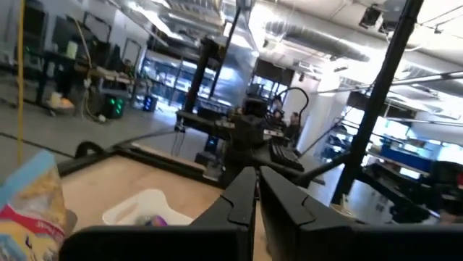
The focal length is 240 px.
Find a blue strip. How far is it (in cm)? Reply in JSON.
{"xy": [32, 170], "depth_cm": 23.8}
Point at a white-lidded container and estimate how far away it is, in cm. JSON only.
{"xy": [147, 205], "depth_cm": 40.0}
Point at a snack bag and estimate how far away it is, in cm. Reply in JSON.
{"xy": [32, 210], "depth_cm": 22.4}
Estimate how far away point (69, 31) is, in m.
4.062
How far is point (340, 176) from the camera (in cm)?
76.6
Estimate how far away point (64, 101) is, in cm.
403.9
